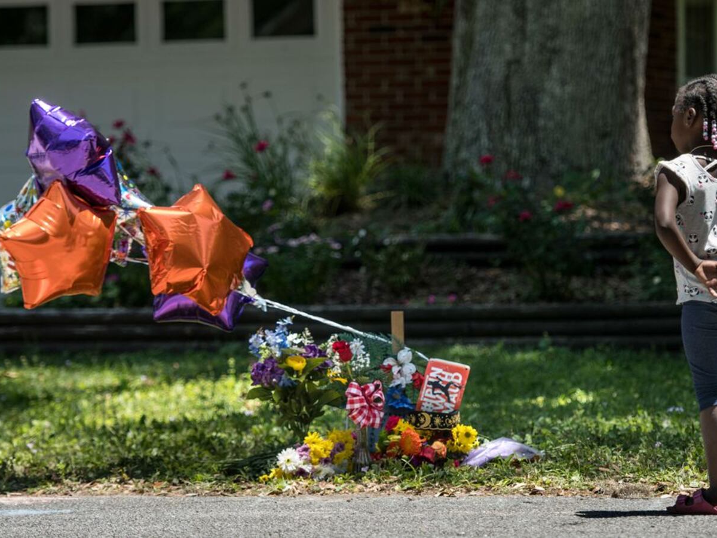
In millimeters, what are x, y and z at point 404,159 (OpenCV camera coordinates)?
(444, -1052, 23449)

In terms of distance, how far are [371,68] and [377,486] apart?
14.0 metres

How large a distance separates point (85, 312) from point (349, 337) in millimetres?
7724

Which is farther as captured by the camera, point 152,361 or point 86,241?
point 152,361

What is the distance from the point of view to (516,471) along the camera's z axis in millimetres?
10063

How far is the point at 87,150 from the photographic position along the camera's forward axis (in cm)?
983

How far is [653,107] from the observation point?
24932mm

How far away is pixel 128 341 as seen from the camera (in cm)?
1794

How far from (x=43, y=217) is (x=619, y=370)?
604 cm

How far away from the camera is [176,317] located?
411 inches

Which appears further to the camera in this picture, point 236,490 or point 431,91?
point 431,91

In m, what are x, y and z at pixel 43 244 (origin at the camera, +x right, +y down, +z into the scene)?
(-1.24, -0.10, 9.64)

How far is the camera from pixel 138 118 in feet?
79.1

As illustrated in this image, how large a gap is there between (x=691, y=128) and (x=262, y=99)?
1558 cm

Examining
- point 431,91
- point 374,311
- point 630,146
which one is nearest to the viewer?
point 374,311

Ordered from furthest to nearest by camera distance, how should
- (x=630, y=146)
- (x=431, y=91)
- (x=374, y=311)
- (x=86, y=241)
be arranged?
(x=431, y=91) → (x=630, y=146) → (x=374, y=311) → (x=86, y=241)

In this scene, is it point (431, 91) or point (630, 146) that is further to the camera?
point (431, 91)

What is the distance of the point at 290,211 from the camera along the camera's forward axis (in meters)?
19.7

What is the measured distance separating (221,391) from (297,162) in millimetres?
7959

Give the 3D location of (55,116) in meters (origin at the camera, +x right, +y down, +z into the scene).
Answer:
(-1.22, -0.61, 9.82)

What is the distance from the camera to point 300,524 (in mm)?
8699

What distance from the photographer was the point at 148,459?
11068 mm

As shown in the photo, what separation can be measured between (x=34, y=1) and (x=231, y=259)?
14.6 m
